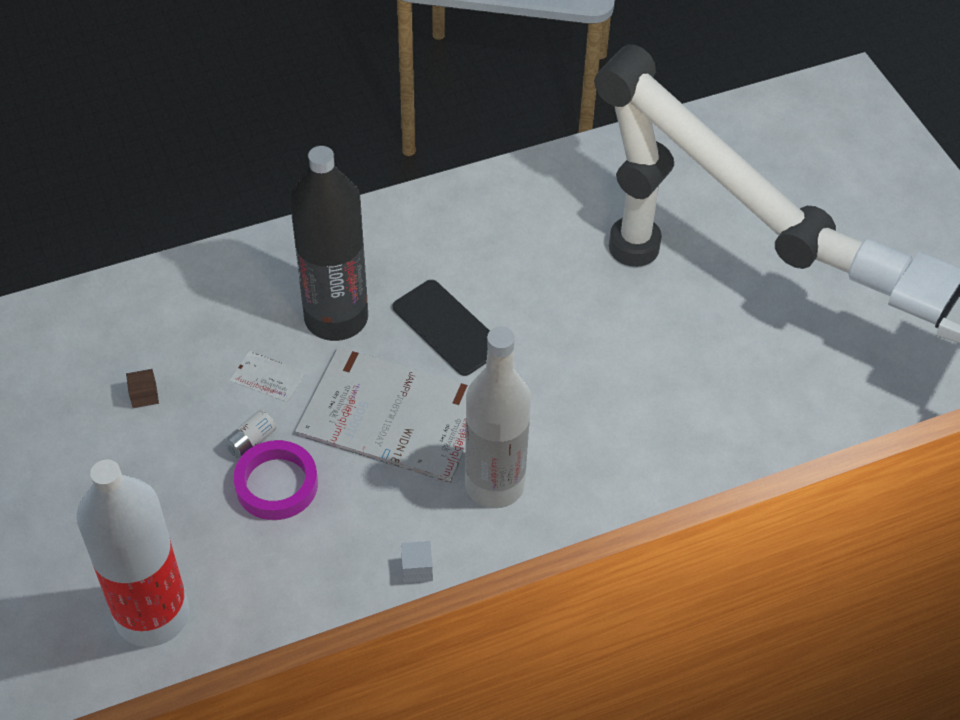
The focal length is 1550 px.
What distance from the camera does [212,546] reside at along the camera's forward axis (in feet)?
6.232

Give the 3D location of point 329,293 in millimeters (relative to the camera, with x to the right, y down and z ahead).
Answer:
(-195, -86, 2010)

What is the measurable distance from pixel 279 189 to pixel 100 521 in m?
1.788

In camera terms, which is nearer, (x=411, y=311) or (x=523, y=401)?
(x=523, y=401)

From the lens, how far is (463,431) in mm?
1995

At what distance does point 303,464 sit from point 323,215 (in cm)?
31.3

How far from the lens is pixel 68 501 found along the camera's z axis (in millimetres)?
1935

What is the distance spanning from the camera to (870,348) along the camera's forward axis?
2.097 meters

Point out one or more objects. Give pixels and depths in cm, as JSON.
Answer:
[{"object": "bottle", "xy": [329, 249], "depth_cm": 194.1}]

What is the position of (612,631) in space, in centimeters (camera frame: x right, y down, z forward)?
(11.4, 23.4, 133.9)

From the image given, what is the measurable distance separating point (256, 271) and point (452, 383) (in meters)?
0.338

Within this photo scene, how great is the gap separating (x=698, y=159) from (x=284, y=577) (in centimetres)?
72.8

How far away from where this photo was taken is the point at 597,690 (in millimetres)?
1430

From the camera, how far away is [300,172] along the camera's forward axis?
3.357 m

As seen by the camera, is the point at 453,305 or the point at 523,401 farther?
the point at 453,305

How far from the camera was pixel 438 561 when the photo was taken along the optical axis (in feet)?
6.207

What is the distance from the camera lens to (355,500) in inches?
76.46

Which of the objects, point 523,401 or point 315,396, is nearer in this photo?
point 523,401
